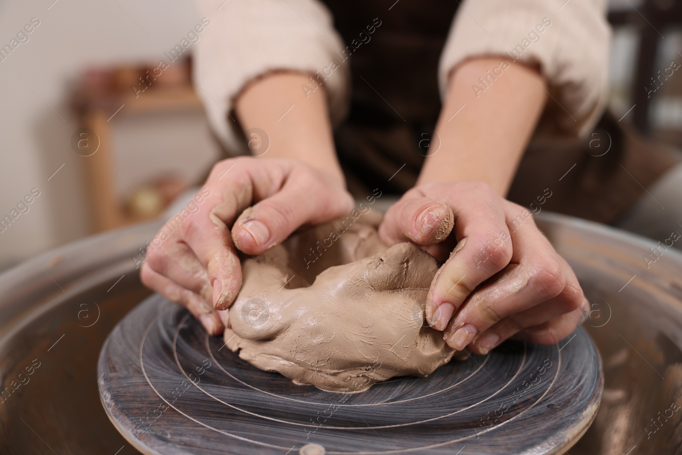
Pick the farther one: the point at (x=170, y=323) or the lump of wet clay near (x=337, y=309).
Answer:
the point at (x=170, y=323)
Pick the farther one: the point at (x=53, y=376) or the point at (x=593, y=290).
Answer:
the point at (x=593, y=290)
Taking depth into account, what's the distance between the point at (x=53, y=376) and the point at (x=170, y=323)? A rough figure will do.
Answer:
8 cm
